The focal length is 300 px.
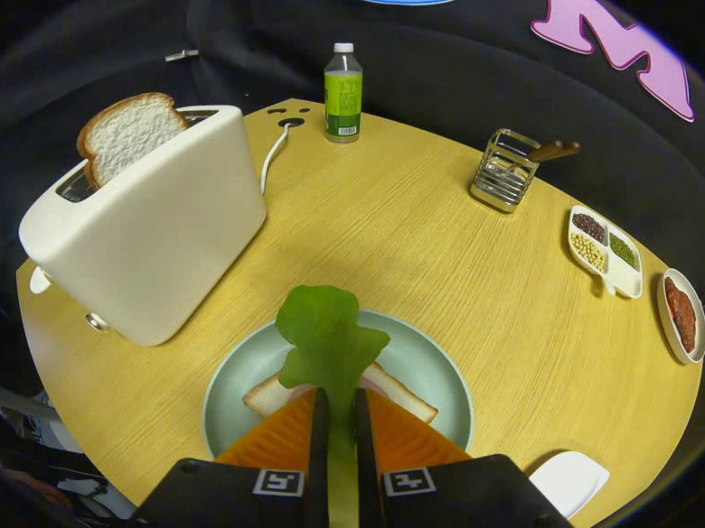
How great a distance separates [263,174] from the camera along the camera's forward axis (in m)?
0.41

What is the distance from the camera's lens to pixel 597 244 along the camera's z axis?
32.3 centimetres

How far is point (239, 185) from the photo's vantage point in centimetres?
25.7

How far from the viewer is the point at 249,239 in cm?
31.2

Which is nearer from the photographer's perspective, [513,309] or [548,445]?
[548,445]

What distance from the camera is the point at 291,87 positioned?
0.68m

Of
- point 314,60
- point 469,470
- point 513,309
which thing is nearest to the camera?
point 469,470

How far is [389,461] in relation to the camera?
0.08 meters

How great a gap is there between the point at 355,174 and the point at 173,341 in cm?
35.4

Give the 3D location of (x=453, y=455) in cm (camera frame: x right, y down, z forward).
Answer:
(3.5, 7.4, 7.7)

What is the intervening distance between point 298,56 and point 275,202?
563 mm

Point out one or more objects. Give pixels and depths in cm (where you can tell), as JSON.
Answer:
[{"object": "white tray", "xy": [569, 478]}, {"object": "green bottle", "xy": [343, 92], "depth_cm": 39.5}, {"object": "white toaster", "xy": [147, 227], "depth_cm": 17.7}, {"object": "leafy greens", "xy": [328, 340]}, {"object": "round wooden table", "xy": [391, 236], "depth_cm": 34.2}, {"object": "wire holder", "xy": [504, 171]}]

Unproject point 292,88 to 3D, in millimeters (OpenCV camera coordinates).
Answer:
(-164, -570, 681)

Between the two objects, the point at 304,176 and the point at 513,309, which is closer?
the point at 513,309

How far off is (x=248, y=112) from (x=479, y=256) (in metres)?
0.89

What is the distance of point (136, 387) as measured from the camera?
0.21 metres

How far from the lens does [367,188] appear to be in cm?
40.7

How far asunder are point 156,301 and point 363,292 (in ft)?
0.63
